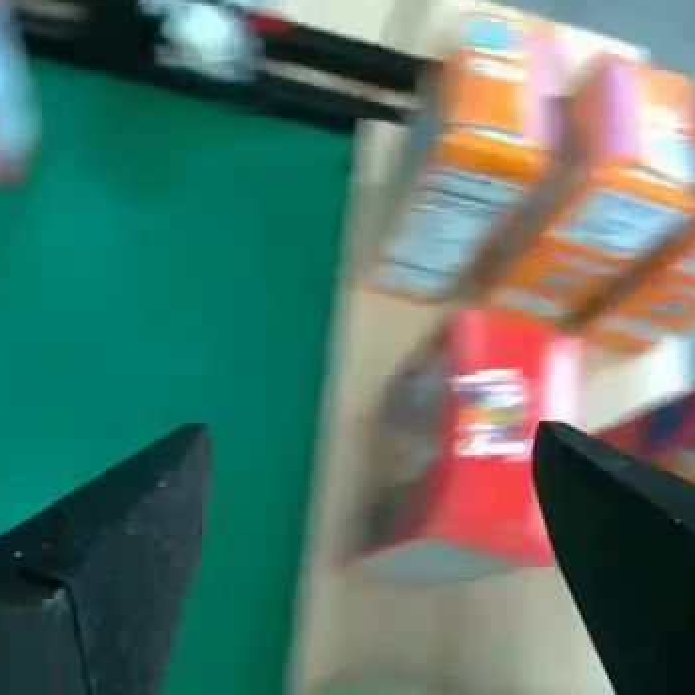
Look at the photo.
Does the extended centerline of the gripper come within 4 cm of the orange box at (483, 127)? no
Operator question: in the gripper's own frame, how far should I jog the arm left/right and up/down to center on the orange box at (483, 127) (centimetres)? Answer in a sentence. Shift 4.6 cm to the right and 4.7 cm up.
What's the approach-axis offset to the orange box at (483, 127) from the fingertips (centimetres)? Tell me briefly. 15.4 cm in the pointing direction.
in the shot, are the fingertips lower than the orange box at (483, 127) Yes.
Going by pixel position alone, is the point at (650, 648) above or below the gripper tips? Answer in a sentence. The point at (650, 648) appears below the gripper tips in the photo.
